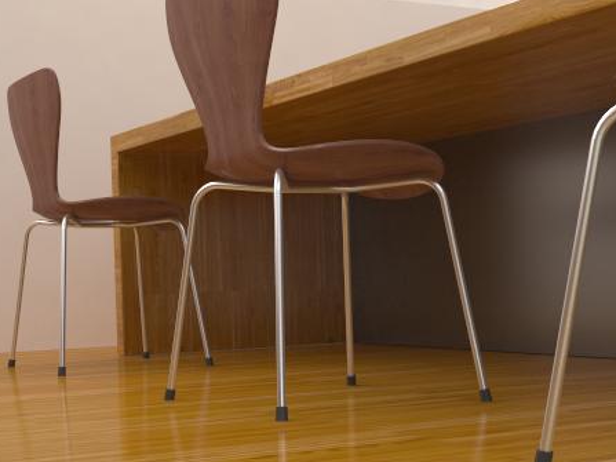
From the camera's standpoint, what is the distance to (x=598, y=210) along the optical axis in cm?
275

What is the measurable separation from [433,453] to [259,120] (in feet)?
2.21

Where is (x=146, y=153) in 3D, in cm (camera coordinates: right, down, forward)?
(-45, -21, 341)

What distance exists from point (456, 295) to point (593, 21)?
1502 millimetres

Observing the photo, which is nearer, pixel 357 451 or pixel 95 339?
pixel 357 451

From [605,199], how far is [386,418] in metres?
1.22

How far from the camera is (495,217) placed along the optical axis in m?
3.07

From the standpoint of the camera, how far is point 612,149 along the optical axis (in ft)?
8.88

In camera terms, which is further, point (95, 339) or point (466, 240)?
point (95, 339)

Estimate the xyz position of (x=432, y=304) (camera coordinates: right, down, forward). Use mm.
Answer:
(338, 199, 3317)

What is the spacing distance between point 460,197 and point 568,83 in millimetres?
861

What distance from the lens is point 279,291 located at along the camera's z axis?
1.74m

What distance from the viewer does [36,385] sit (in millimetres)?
2457

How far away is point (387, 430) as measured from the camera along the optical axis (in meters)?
1.56

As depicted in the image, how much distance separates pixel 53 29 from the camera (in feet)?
12.8

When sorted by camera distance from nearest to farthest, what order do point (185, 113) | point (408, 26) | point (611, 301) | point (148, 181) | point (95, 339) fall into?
point (611, 301)
point (185, 113)
point (148, 181)
point (95, 339)
point (408, 26)

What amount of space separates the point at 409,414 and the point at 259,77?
537mm

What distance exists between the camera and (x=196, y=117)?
2.89 m

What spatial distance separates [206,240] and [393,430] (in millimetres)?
1979

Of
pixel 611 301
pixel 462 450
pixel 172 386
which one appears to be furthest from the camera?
pixel 611 301

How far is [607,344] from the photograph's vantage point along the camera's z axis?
8.92 ft

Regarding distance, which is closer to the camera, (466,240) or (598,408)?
(598,408)

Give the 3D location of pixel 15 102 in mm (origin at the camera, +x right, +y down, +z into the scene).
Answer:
(-700, -305, 2960)
